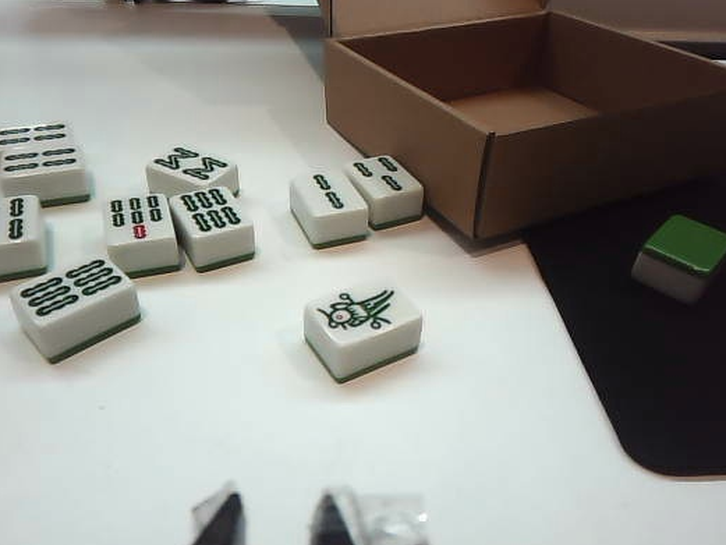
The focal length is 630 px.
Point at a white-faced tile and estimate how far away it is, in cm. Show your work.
Location: (361, 332)
Opposite edges: (310, 349), (416, 305)
Span in pixels = sqrt((416 - 310)^2 + (349 - 305)^2) = 115 px
True span ≈ 5.0 cm
Distance from the camera = focal length * true span / span in pixels = 630 * 5.0 / 115 = 27.4 cm
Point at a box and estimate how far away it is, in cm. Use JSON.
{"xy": [539, 127], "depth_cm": 30.6}
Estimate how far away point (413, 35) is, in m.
0.447
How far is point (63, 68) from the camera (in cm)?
52.3
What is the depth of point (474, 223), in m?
0.329
